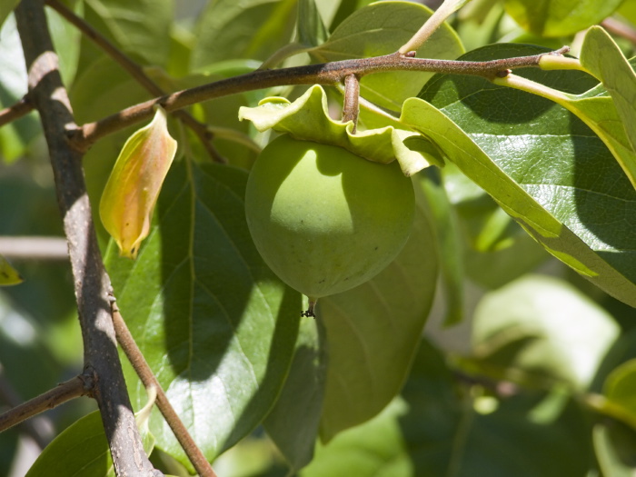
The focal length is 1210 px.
Q1. For this image, is the green persimmon fruit at (325, 215) less than 100 millimeters away from the camera? Reply YES or NO.
A1. NO

Q2. Estimate the distance from the camera to the sunlit leaf at (207, 310). [millimeters] No need to be exact.
A2. approximately 411 millimeters

Q3. Work out how far the thin twig at (291, 76) is from the camera's viewpoint. [millimeters] No need to be exact.
A3. approximately 344 millimeters

Q4. At what distance from the camera does the point at (363, 42) appear, in millimeters? No need to be exact.
A4. approximately 392 millimeters

Q5. So how far away from us is the point at (354, 337) in this picture, in millimeters? No need to be exact.
A5. approximately 476 millimeters

